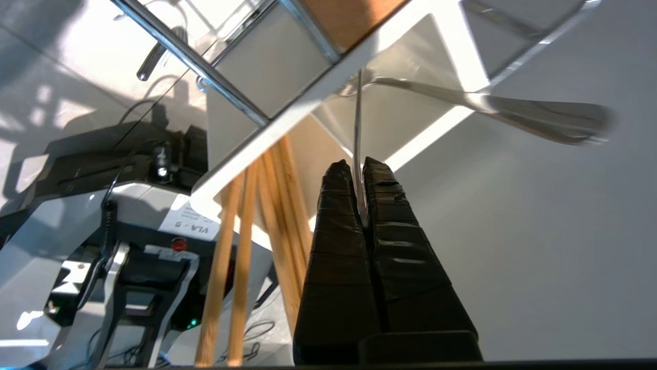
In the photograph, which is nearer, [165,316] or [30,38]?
[30,38]

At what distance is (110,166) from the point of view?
1.870 ft

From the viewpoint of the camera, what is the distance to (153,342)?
0.738 m

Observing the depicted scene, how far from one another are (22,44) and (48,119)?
0.164 m

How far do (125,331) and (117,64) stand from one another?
54.3 centimetres

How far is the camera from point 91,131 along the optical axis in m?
0.699

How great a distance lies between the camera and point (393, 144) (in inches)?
8.15

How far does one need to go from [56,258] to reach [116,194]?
17.7 cm

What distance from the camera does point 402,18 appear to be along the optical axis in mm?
147

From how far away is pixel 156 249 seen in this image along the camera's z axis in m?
0.645

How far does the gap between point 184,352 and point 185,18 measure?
789 mm

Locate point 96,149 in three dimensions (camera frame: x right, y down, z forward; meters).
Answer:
(-0.498, -0.075, 0.722)

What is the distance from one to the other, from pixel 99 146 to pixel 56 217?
235 mm

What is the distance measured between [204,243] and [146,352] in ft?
1.021

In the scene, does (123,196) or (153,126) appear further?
(153,126)

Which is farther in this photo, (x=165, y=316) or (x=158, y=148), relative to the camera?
(x=165, y=316)

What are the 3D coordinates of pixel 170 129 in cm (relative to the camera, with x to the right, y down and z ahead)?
(-33.7, -11.8, 72.0)

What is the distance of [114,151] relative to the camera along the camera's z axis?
0.659m

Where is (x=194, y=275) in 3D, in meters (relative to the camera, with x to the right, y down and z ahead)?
(-0.310, 0.208, 0.777)

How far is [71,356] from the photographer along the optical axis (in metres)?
1.113

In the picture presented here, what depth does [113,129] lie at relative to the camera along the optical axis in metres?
0.707
